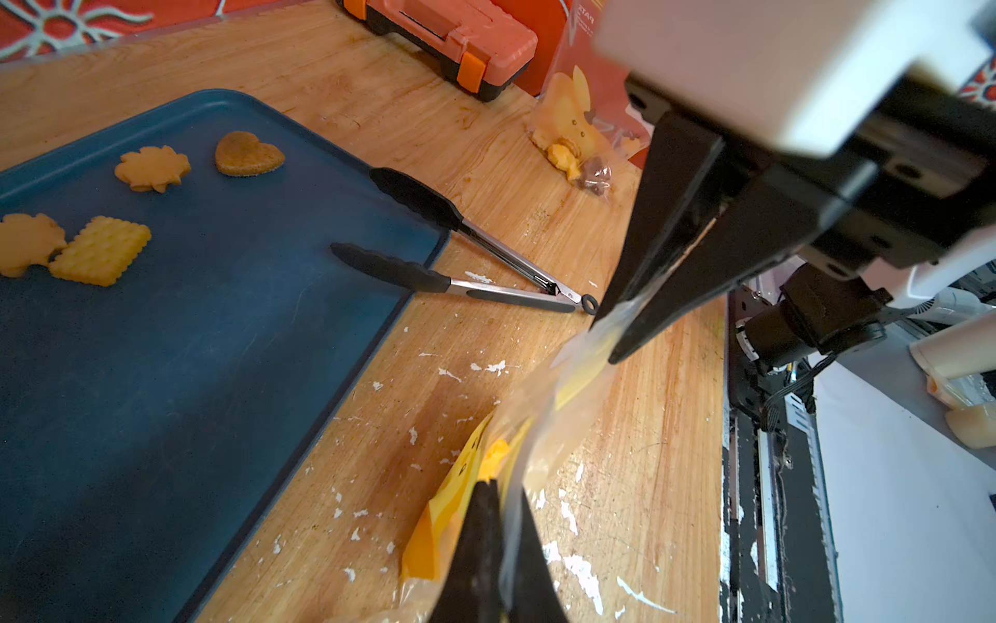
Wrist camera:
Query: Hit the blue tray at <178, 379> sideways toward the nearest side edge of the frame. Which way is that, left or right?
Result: Left.
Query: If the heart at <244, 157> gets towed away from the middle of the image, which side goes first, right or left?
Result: Left.
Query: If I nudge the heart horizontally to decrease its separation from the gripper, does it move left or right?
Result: Right.
